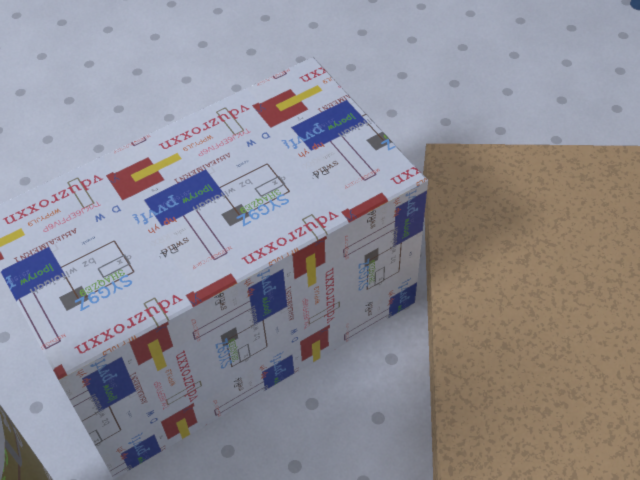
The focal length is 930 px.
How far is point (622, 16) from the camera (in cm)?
45.6
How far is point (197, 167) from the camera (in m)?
0.306
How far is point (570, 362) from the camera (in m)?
0.324
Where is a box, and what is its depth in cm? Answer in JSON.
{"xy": [214, 258], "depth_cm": 28.5}
